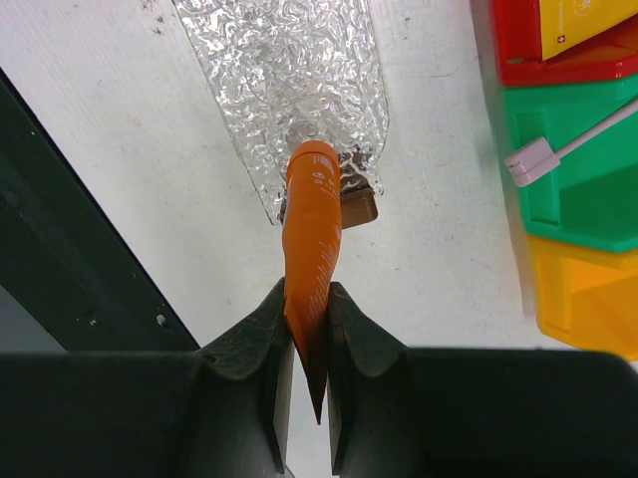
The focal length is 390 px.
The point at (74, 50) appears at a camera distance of 26.3 centimeters.
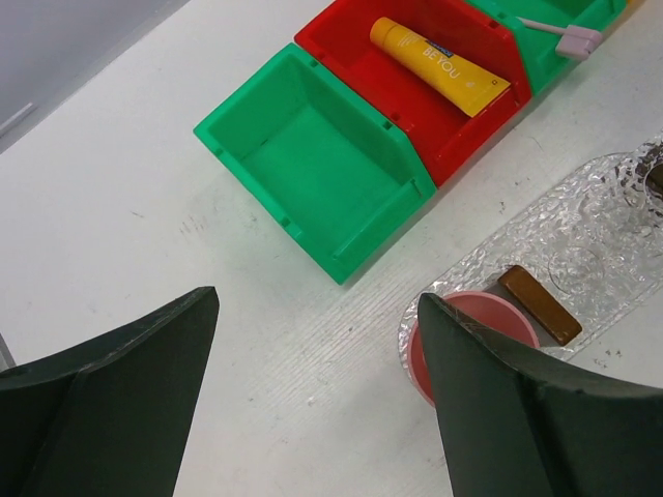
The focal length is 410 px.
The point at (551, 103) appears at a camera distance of 38.5 centimeters.
